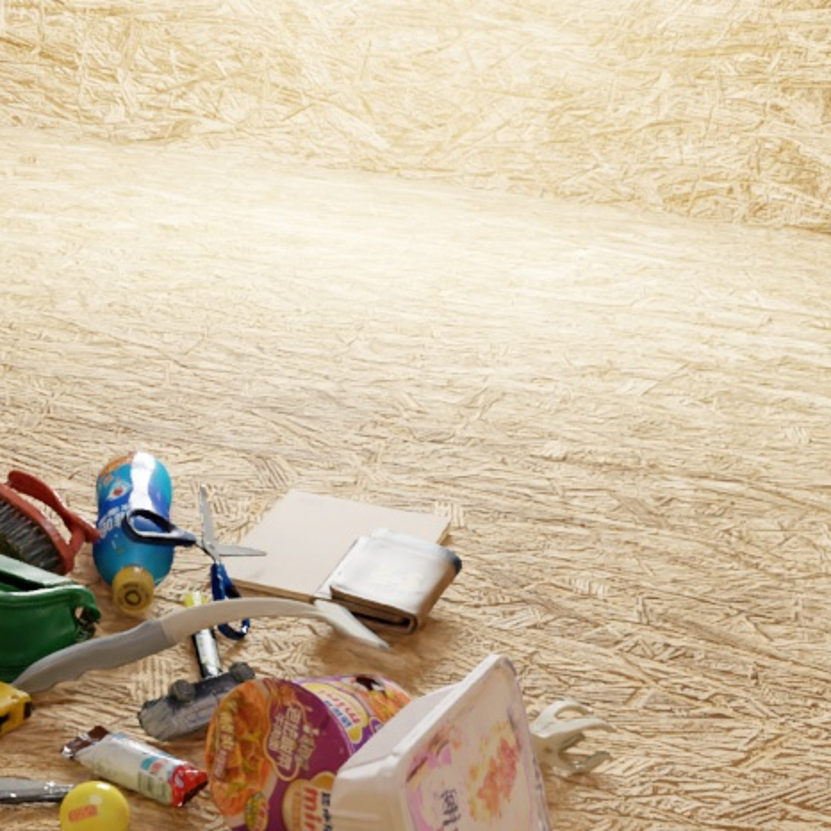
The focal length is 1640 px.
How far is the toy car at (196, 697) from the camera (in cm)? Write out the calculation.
Opposite edges: (148, 736), (247, 664)
Real span ≈ 8.0 cm
Span in the image = √((247 − 148)² + (736 − 664)²) = 122 px
Distance from the camera = focal length × real span / span in the image = 1640 × 8.0 / 122 = 107.5 cm
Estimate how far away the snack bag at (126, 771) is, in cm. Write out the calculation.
Opposite edges: (70, 740), (199, 791)
Real span ≈ 8.5 cm
Span in the image = √((199 − 70)² + (791 − 740)²) = 139 px
Distance from the camera = focal length × real span / span in the image = 1640 × 8.5 / 139 = 100.3 cm
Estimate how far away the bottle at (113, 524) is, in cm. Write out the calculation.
Opposite edges: (134, 450), (134, 618)
Real span ≈ 13.1 cm
Span in the image = 618 − 450 = 168 px
Distance from the camera = focal length × real span / span in the image = 1640 × 13.1 / 168 = 127.9 cm
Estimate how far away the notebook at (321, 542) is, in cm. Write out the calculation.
Opposite edges: (252, 528), (444, 541)
Real span ≈ 16.0 cm
Span in the image = √((444 − 252)² + (541 − 528)²) = 192 px
Distance from the camera = focal length × real span / span in the image = 1640 × 16.0 / 192 = 136.7 cm
